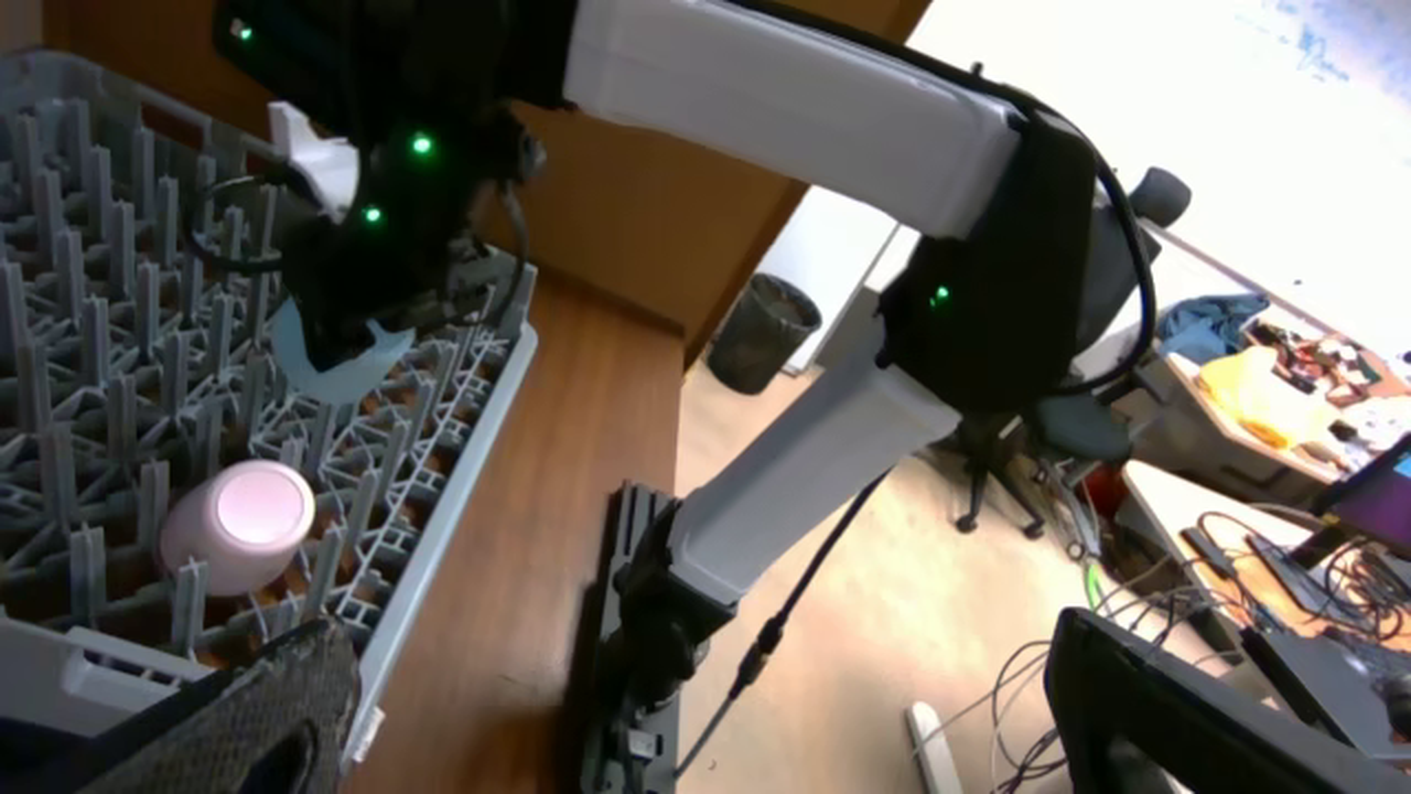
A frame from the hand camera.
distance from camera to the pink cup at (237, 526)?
39.6 centimeters.
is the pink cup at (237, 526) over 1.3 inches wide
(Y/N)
Y.
